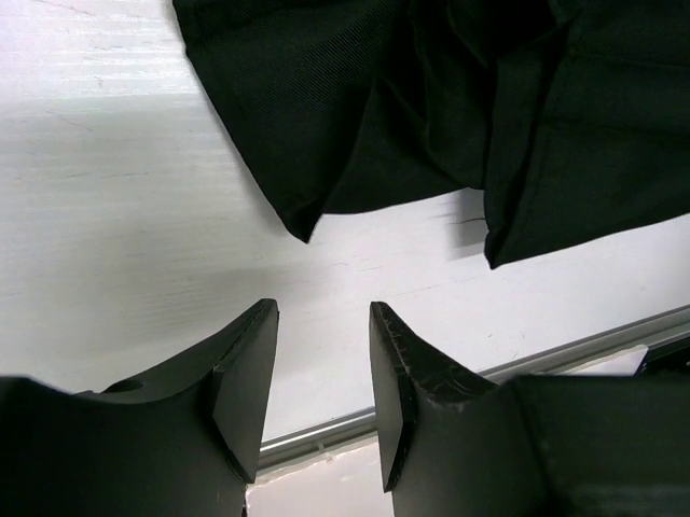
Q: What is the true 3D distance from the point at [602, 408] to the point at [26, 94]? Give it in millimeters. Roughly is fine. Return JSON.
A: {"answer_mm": 170}
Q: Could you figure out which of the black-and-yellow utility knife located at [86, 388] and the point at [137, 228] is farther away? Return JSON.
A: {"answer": null}
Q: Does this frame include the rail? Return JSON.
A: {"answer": true}
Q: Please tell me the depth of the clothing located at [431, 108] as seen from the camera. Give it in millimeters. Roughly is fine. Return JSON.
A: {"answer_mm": 176}
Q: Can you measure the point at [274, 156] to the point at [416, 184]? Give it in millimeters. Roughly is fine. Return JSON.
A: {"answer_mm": 68}
